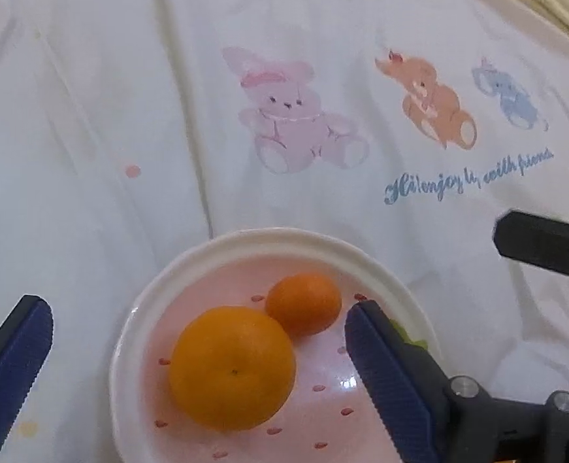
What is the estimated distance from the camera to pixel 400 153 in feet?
1.125

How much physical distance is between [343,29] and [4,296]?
0.432 meters

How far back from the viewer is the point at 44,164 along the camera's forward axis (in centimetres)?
23.4

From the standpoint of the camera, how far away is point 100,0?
13.28 inches

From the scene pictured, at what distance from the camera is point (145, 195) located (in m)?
0.251

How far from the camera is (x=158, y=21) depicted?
0.345 metres

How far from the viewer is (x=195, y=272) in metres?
0.227

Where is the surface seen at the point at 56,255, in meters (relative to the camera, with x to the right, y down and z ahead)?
(-0.132, 0.016, 0.209)

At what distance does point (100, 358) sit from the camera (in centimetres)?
19.1

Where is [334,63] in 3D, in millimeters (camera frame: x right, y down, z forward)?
(57, -171, 391)

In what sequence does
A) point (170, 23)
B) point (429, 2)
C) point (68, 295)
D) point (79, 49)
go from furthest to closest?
point (429, 2) → point (170, 23) → point (79, 49) → point (68, 295)

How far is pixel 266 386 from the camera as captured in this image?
18.0 centimetres

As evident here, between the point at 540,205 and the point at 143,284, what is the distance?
382 millimetres

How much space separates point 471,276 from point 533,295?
0.252 ft

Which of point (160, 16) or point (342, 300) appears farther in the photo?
point (160, 16)

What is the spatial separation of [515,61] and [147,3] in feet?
1.770

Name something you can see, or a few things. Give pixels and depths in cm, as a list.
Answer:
- bed (78, 88): 27.8 cm
- small tangerine (304, 295): 22.5 cm
- large orange (232, 376): 17.4 cm

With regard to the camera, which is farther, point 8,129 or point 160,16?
point 160,16
